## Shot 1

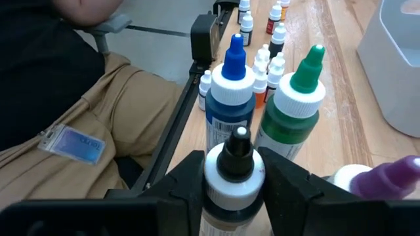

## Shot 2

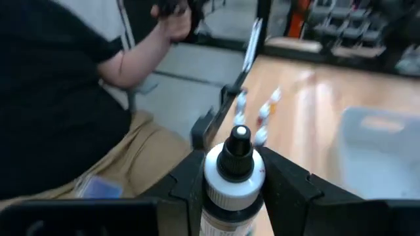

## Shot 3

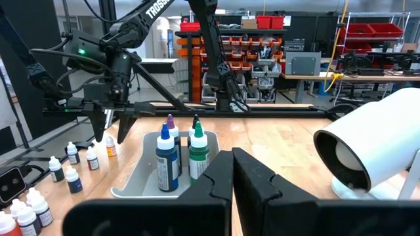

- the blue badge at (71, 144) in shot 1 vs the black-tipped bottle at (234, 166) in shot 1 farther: blue badge
